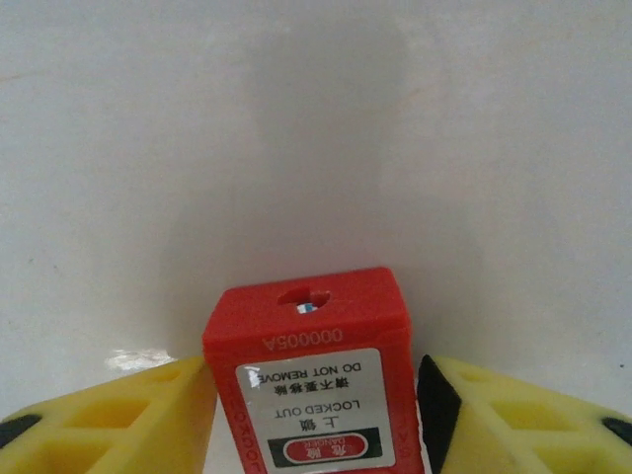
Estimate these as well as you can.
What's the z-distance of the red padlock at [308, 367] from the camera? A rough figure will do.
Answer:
Close to 0.07 m.
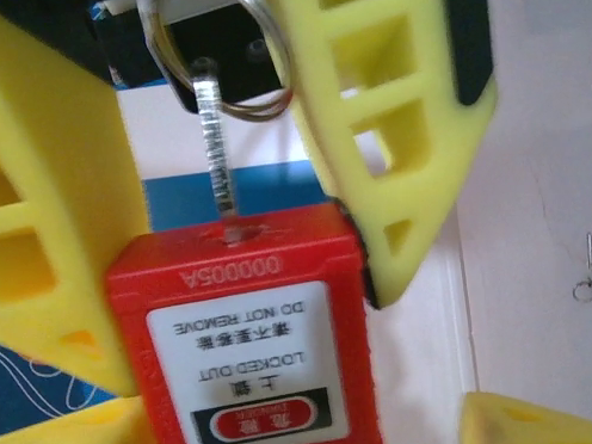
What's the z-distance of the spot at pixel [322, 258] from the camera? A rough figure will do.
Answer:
Close to 0.07 m.
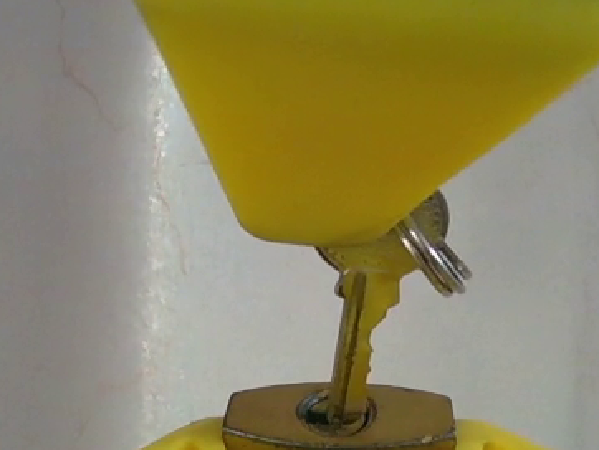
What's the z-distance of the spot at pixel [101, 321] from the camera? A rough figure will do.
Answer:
Close to 0.22 m.
